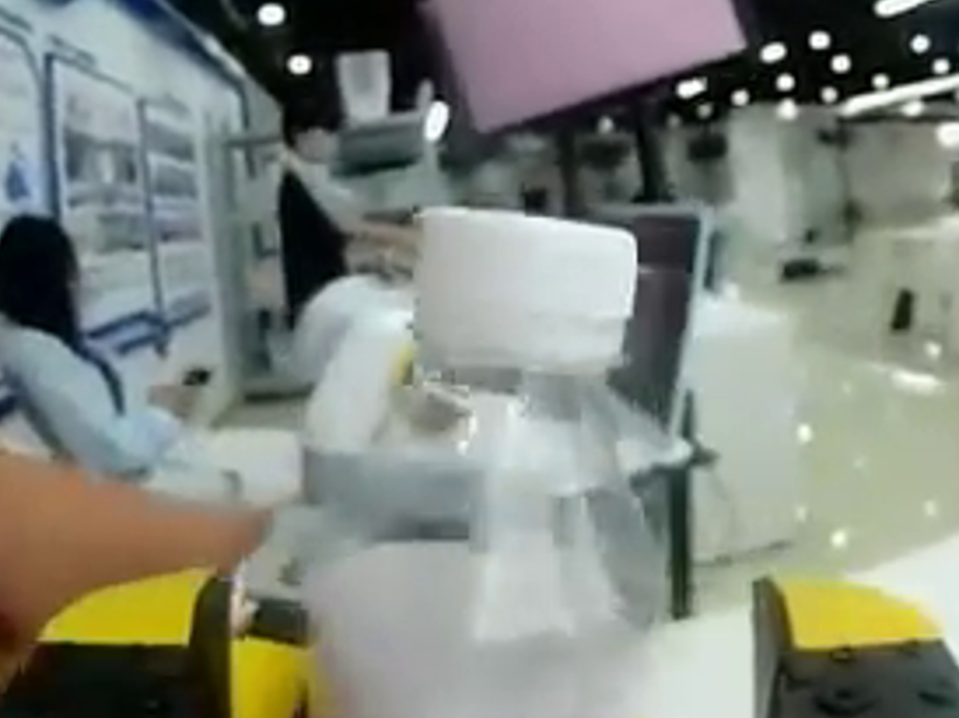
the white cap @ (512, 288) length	3.0 centimeters
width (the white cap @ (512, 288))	1.9 centimeters
